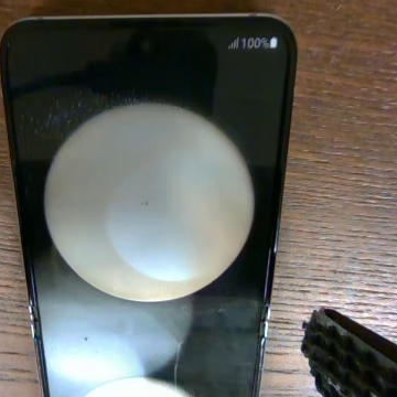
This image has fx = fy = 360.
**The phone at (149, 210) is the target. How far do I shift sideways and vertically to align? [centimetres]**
0.1 centimetres to the right; 2.8 centimetres up.

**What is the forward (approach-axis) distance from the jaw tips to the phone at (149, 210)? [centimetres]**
Approximately 1.3 centimetres.

